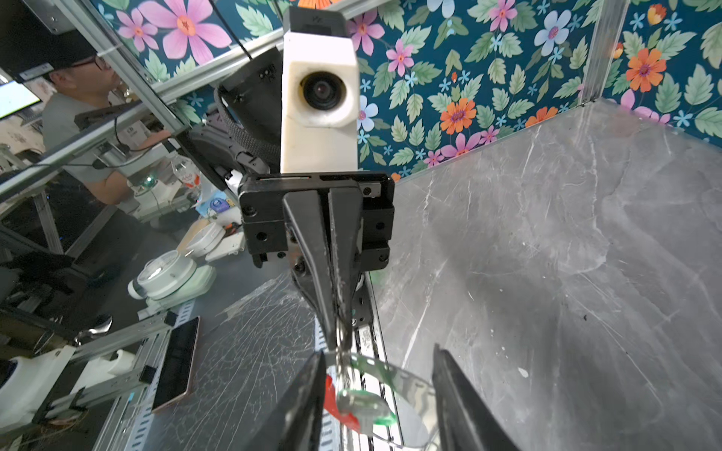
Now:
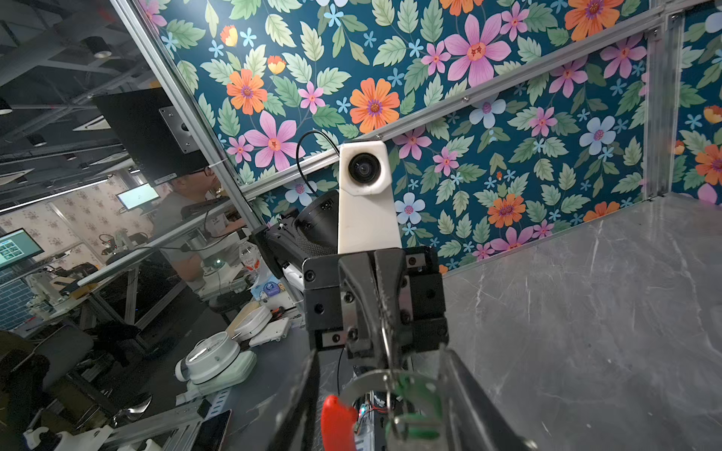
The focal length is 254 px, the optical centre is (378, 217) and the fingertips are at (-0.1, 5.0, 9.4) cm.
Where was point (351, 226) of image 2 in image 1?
[299, 146]
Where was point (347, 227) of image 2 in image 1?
[294, 147]
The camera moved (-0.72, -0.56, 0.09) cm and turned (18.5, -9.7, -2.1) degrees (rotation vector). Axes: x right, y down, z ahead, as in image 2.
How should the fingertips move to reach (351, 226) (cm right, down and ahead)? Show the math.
Match in image 1: (299, 146)
Lens distortion: small, but non-square pixels can throw off triangulation
Depth by eye ≈ 18.5 cm
Right of the camera = (x - centre x) · depth / focal length = (351 - 378) · 18.5 / 254 = -2.0 cm
Down from the camera = (y - centre y) · depth / focal length = (226 - 217) · 18.5 / 254 = 0.7 cm
Offset = (right, down, depth) - fingertips = (-2.0, 0.7, 18.5) - (-0.1, 5.0, 9.4) = (-1.9, -4.3, 9.1) cm
Between the fingers? no
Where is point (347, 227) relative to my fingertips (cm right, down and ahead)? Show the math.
Match in image 1: (294, 147)
Lens distortion: small, but non-square pixels can throw off triangulation
Depth by eye ≈ 18.5 cm
Right of the camera = (x - centre x) · depth / focal length = (347 - 378) · 18.5 / 254 = -2.3 cm
Down from the camera = (y - centre y) · depth / focal length = (227 - 217) · 18.5 / 254 = 0.7 cm
Offset = (right, down, depth) - fingertips = (-2.3, 0.7, 18.5) - (-0.1, 5.0, 9.4) = (-2.2, -4.3, 9.1) cm
Between the fingers? no
